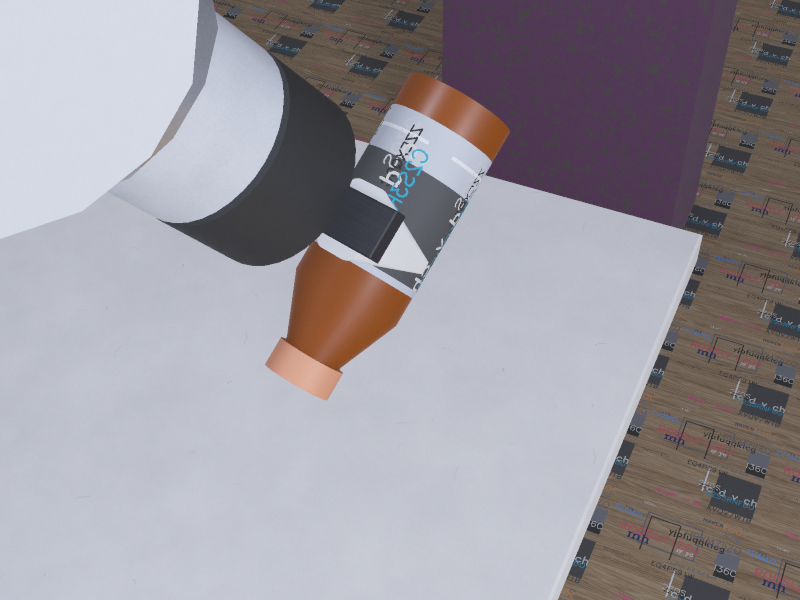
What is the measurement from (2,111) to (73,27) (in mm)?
28

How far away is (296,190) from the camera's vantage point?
412 mm

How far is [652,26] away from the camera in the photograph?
5.805ft

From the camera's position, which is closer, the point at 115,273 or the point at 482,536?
the point at 482,536

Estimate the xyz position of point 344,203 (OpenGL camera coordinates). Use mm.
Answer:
(-20, 34, -430)

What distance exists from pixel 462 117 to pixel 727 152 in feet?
6.473

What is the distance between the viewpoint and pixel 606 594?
1.666 m

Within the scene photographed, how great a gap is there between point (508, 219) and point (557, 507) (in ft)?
0.880

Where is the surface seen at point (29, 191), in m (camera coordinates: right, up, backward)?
(-0.099, 0.029, -0.324)

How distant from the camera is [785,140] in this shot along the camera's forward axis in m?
2.369

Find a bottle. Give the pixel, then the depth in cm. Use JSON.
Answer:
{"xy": [424, 185], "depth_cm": 48.1}

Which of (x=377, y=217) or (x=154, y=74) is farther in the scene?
(x=377, y=217)

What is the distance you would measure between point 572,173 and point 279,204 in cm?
164.8

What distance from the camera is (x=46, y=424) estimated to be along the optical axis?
79.7cm

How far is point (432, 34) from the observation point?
2.647 metres

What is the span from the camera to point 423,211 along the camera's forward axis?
1.583 feet

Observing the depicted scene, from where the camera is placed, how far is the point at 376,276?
1.579 ft

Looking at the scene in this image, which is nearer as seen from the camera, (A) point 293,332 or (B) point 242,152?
(B) point 242,152
